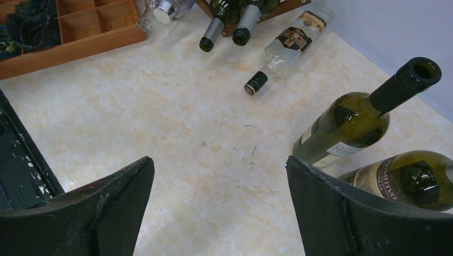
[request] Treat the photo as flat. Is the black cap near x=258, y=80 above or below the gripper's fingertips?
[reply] Above.
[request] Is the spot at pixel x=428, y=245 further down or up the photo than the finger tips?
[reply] Down.
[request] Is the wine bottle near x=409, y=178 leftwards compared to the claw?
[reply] No.
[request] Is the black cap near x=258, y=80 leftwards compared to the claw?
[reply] No.
